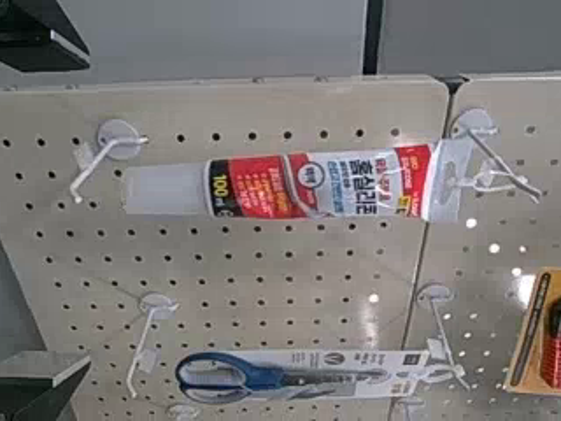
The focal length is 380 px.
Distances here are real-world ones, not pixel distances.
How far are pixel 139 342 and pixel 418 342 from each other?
0.308 m

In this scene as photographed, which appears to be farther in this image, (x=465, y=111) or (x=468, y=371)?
(x=468, y=371)

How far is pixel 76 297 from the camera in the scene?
0.380 meters

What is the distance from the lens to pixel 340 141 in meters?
0.312

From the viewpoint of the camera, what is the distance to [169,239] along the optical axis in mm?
351

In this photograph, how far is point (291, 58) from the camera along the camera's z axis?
0.309 meters

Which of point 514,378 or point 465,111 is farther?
point 514,378

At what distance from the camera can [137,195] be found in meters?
0.230

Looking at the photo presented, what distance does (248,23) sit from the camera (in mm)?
296

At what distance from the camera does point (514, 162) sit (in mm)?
325

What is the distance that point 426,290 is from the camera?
385mm

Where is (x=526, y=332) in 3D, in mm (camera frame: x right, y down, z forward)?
(205, 102, 316)

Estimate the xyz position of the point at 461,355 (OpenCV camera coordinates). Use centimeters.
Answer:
(20.8, 16.7, 43.5)

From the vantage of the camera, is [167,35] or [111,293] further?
[111,293]

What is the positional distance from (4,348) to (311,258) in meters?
0.402

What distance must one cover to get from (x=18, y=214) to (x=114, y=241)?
3.41 inches

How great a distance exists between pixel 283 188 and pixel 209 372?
17.9cm
